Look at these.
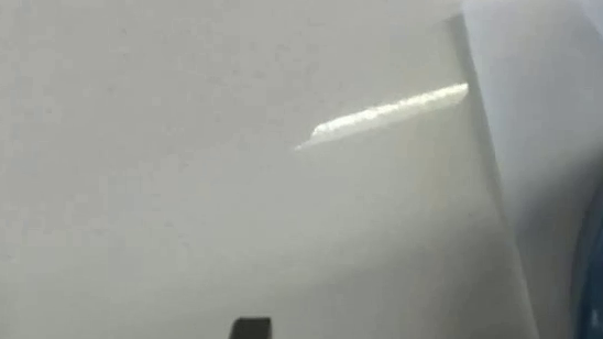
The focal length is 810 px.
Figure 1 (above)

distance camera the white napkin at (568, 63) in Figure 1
23.2 cm
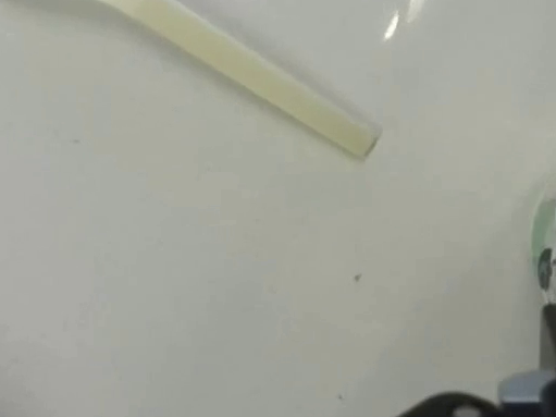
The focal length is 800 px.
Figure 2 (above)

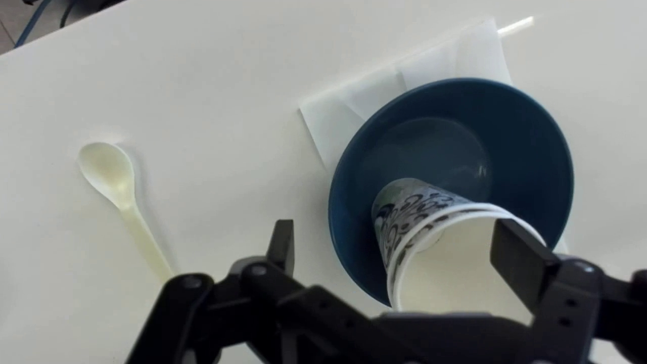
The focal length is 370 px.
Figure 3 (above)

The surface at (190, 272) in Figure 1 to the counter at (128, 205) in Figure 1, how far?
2.5 cm
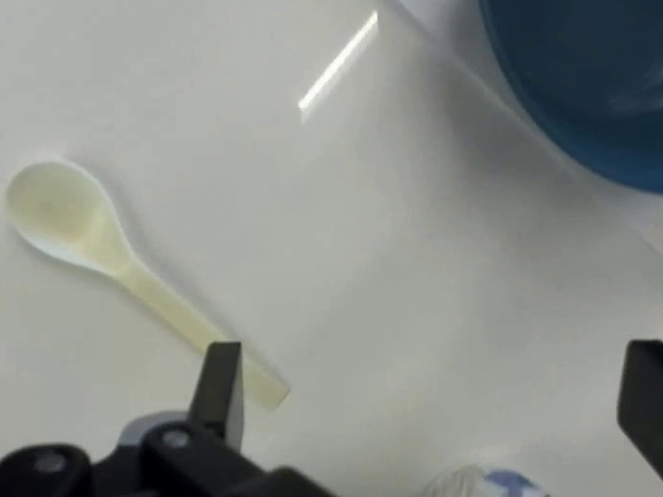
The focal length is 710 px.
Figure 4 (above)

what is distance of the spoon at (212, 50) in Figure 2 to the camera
27.1 cm
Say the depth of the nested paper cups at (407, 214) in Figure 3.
22.7 cm
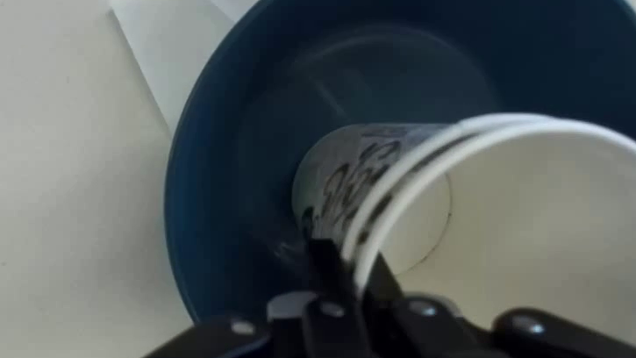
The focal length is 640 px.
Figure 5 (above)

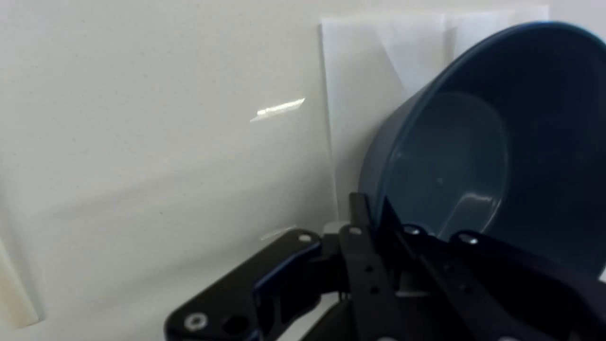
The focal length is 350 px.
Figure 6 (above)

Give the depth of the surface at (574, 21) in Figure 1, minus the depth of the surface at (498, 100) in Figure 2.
-4.2 cm
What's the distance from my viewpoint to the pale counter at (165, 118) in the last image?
17.5 cm
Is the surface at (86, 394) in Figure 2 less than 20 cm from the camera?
no
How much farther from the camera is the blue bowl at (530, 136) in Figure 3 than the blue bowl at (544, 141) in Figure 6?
5.0 cm
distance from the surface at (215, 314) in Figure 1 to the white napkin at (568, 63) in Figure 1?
12.4 cm
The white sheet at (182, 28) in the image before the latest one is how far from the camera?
25.0 cm
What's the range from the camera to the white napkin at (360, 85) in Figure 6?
20.4 cm
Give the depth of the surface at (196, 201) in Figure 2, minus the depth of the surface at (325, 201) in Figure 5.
8.0 cm
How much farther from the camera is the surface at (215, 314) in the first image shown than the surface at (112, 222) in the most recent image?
5.2 cm
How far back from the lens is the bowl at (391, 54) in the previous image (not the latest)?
27.2 cm
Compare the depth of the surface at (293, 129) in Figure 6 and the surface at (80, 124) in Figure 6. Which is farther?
the surface at (293, 129) in Figure 6
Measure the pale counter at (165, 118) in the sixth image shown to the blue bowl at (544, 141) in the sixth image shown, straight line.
22.5 cm
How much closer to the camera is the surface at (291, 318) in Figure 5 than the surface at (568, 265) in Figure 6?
7.8 cm
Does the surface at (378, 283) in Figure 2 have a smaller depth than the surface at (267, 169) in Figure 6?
no
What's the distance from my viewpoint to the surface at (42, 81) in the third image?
27.2 cm
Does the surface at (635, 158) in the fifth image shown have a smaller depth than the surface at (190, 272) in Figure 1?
yes
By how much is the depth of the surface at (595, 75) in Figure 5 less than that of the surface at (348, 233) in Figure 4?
7.0 cm
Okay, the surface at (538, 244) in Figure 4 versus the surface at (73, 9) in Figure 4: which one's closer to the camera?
the surface at (73, 9) in Figure 4
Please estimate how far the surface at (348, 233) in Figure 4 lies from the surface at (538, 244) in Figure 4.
9.0 cm
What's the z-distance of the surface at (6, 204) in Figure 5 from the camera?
25.1 cm
